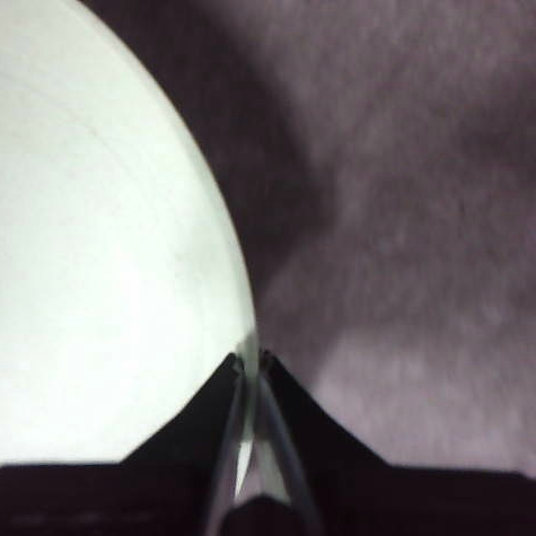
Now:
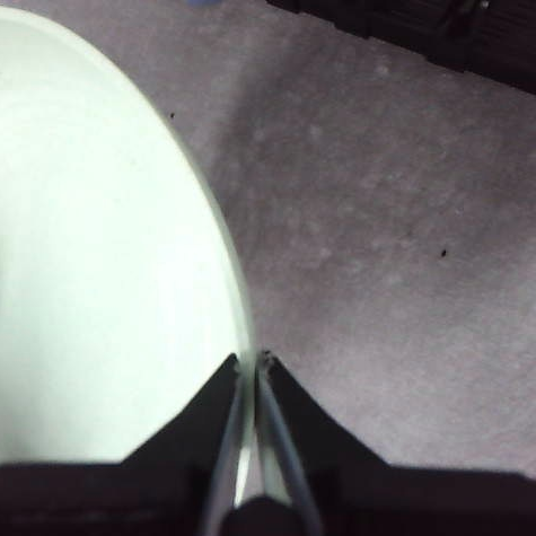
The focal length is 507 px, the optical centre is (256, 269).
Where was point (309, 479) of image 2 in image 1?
on the gripper
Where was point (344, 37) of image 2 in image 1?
out of view
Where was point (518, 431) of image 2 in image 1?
out of view
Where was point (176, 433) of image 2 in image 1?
on the gripper
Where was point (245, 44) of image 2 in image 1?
out of view
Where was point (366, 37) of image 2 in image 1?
out of view
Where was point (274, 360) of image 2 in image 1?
on the gripper
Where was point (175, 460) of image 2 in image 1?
on the gripper
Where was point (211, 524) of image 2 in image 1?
on the gripper
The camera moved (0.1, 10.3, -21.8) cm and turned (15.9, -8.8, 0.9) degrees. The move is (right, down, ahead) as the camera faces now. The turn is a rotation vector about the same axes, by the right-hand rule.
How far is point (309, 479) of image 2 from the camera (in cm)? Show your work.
Match in image 1: it moves with the camera, so can't triangulate
Depth ~ 7.3 cm
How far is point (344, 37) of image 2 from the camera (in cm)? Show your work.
Match in image 1: out of view, so can't triangulate
Depth ~ 33.8 cm
